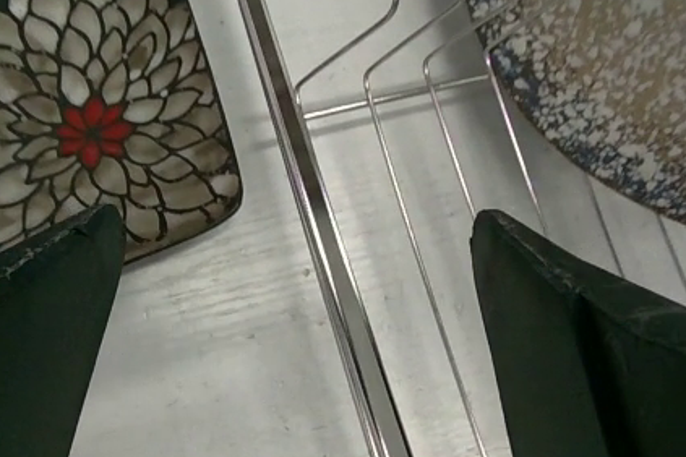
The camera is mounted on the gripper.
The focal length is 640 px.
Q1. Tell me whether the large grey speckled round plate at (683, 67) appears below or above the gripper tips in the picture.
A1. The large grey speckled round plate at (683, 67) appears above the gripper tips in the picture.

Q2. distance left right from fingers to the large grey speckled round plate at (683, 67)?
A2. Probably 13.8 centimeters to the right.

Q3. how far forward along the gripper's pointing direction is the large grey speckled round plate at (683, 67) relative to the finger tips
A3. Looks like 8.9 centimeters.

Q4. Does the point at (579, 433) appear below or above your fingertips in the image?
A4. In the image, the point at (579, 433) is below the fingertips.

